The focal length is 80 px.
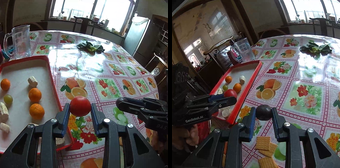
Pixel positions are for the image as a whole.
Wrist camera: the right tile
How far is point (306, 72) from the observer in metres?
0.239

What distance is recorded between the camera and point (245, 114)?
0.719 ft

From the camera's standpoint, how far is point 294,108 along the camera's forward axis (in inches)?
6.72

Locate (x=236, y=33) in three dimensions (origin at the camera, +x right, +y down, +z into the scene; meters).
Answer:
(-0.464, -1.156, 1.522)

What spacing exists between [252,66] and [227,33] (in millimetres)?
1663

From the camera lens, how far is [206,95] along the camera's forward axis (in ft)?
0.587

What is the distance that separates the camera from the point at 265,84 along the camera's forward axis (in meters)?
0.279

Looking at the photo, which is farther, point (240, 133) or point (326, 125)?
point (326, 125)

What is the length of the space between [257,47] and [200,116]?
54.7 cm

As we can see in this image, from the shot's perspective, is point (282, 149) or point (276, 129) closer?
point (276, 129)

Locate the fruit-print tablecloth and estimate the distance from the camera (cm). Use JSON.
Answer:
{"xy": [306, 82], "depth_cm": 20.9}

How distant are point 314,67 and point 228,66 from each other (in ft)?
2.720

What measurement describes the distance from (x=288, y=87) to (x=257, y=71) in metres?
0.154

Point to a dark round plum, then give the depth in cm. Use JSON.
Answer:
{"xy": [264, 112], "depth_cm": 10.9}

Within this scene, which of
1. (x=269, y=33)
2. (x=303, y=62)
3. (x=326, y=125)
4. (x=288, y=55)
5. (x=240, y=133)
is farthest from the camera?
(x=269, y=33)

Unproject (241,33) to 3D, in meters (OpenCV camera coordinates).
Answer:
(-0.348, -1.088, 1.462)

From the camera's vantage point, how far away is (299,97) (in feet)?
0.610

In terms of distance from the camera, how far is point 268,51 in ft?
1.567

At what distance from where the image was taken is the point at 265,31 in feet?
5.213
